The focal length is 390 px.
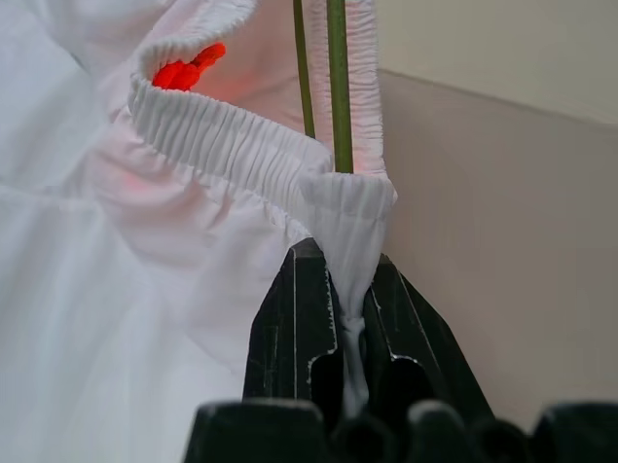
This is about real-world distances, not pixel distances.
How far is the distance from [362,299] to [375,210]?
0.052ft

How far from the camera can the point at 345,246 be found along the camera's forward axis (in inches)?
2.69

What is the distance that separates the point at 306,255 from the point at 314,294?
10 mm

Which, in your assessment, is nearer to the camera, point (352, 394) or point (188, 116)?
point (352, 394)

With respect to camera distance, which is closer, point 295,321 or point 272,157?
point 295,321

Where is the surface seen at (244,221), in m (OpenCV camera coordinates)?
(-0.018, -0.003, 0.109)

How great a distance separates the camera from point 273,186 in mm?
96

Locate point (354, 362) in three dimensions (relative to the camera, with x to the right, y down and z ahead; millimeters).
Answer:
(8, 23, 67)

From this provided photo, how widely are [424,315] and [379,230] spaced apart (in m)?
0.017

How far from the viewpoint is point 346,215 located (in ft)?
0.224

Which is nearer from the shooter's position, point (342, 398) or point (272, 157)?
point (342, 398)

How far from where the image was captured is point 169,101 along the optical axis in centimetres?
9.2

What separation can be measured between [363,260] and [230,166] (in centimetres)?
4.9

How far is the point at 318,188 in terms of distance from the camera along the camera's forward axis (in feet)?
0.235

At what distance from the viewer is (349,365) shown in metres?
0.066

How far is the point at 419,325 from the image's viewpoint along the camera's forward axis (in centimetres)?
6.3

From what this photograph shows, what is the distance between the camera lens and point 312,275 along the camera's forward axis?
6.7cm

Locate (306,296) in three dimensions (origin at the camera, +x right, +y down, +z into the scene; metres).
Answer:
(0.000, 0.011, 0.064)

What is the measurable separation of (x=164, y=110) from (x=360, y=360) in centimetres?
7.4

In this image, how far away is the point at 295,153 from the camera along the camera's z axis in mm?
93
